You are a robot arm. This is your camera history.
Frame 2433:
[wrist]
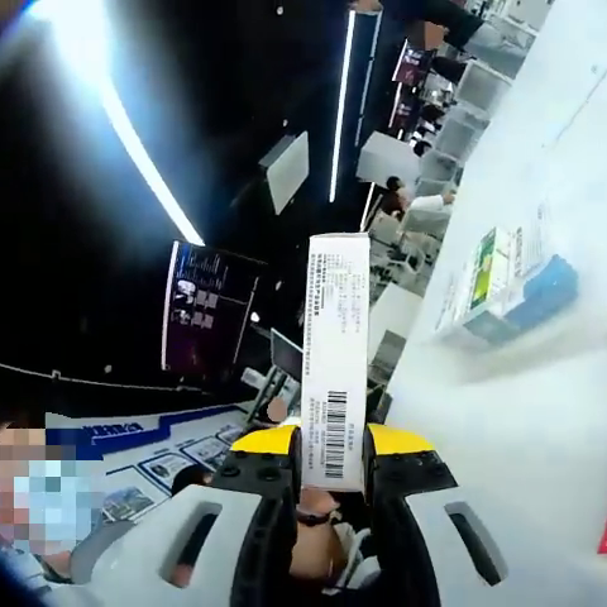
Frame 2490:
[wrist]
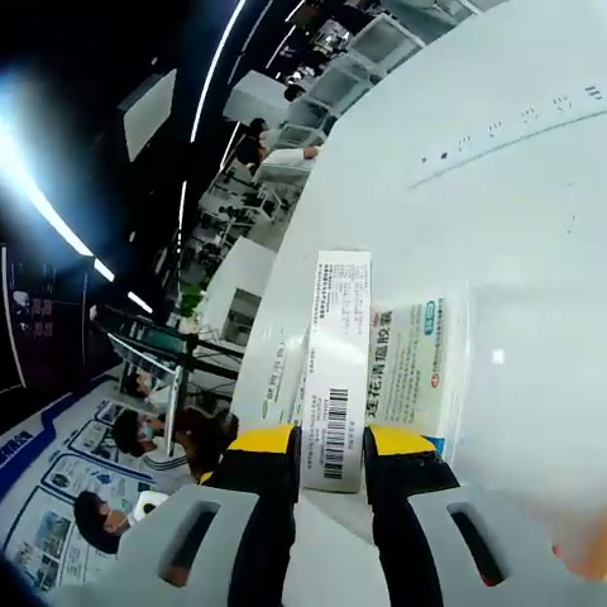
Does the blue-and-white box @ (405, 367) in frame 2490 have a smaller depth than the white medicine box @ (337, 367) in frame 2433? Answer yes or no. no
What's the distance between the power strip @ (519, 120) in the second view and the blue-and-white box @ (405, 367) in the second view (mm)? 262
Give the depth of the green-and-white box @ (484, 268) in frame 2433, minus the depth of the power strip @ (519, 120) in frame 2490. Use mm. 101
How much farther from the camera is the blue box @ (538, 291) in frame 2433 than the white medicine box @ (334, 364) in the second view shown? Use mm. 63
